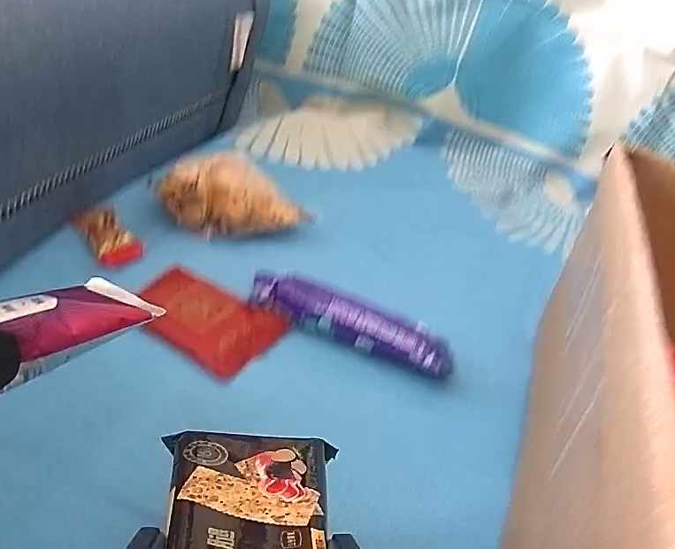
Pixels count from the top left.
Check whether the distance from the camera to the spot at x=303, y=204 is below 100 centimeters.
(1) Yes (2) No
(1) Yes
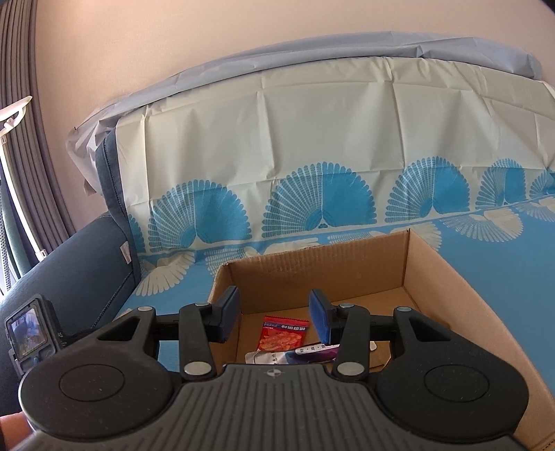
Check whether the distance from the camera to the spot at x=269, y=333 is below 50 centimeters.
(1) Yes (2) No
(1) Yes
